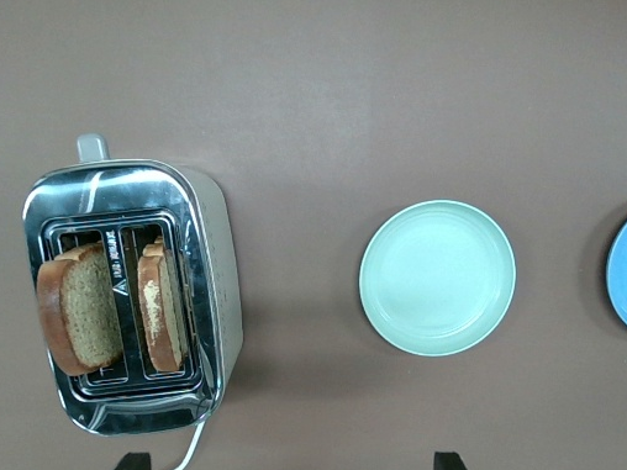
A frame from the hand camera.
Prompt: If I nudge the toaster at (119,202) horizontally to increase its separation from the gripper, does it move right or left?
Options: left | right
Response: left

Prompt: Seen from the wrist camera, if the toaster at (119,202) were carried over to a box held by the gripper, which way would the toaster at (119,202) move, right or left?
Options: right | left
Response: right

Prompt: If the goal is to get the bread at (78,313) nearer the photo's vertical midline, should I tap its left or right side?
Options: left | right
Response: left

